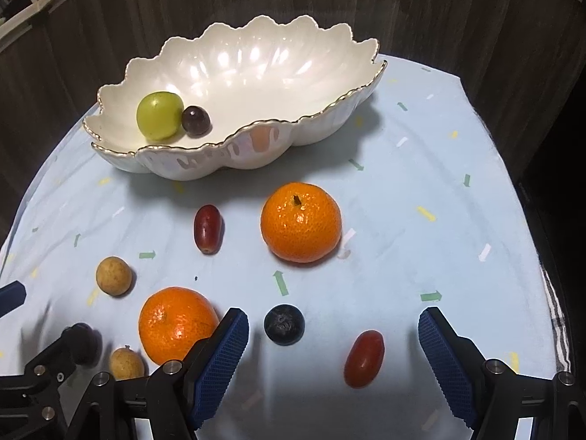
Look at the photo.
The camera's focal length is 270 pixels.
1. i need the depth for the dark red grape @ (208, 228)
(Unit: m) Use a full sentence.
The dark red grape @ (208, 228) appears at a camera distance of 0.160 m.
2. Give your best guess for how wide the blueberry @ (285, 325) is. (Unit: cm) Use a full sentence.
The true width of the blueberry @ (285, 325) is 2.1 cm.
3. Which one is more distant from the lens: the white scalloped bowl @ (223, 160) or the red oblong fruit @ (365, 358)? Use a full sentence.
From the camera's viewpoint, the farther of the white scalloped bowl @ (223, 160) and the red oblong fruit @ (365, 358) is the white scalloped bowl.
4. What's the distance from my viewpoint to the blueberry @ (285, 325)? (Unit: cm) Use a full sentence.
In this image, the depth of the blueberry @ (285, 325) is roughly 13.3 cm.
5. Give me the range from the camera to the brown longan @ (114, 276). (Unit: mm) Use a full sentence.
The z-distance from the camera to the brown longan @ (114, 276) is 132 mm.
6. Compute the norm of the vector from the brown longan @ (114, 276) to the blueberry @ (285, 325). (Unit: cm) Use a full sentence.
The brown longan @ (114, 276) and the blueberry @ (285, 325) are 11.6 cm apart.
